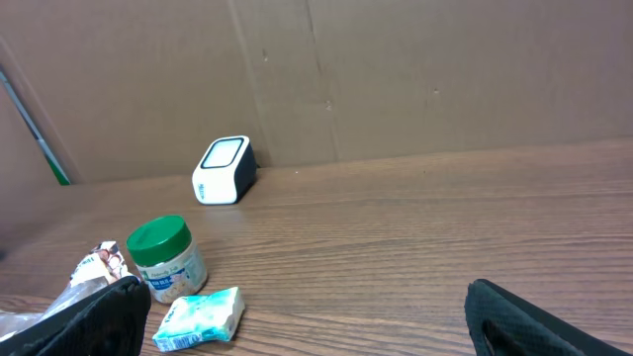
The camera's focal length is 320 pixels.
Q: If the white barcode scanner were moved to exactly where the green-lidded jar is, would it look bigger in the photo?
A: yes
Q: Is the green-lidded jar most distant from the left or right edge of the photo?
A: right
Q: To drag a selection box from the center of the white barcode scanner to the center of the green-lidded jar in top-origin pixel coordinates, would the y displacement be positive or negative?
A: positive
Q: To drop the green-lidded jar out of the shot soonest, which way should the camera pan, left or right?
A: right
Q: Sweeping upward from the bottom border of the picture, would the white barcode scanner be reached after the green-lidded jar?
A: yes
